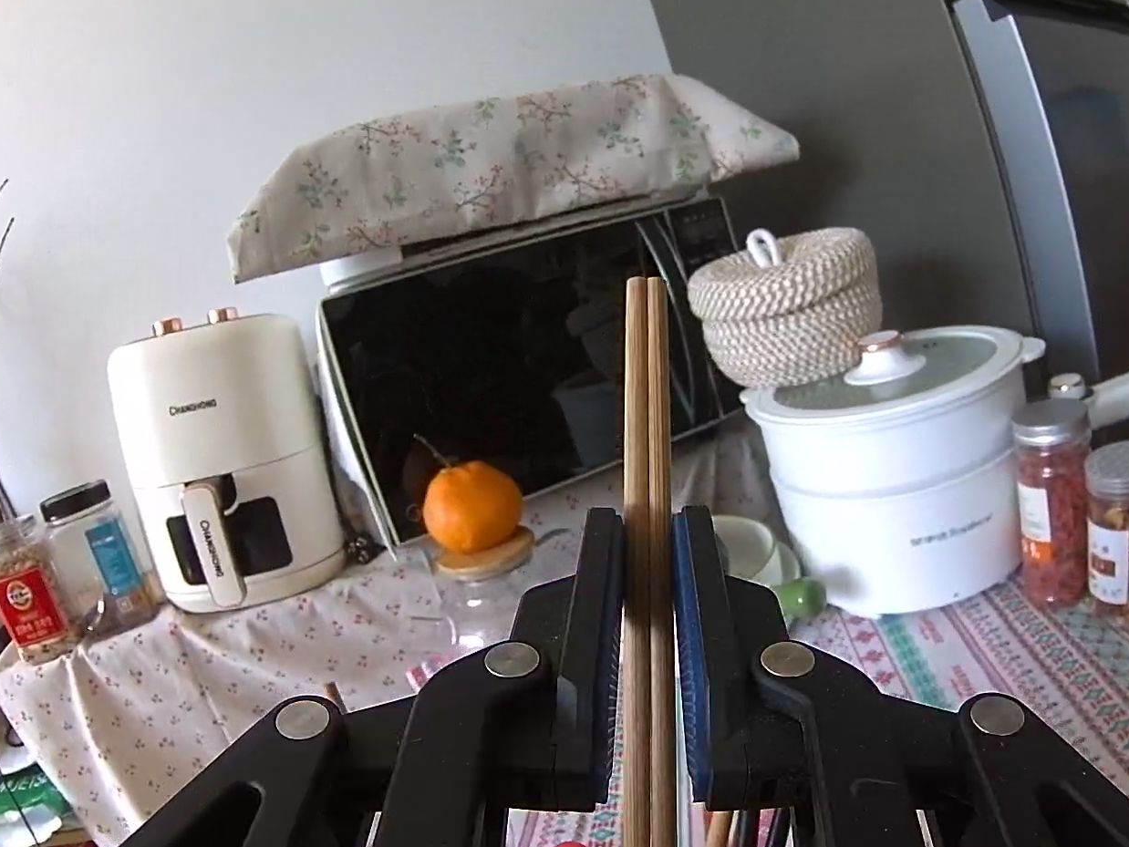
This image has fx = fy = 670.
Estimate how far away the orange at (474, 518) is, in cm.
53.6
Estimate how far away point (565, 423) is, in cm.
68.3
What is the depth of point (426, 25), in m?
0.935
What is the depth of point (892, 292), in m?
0.814
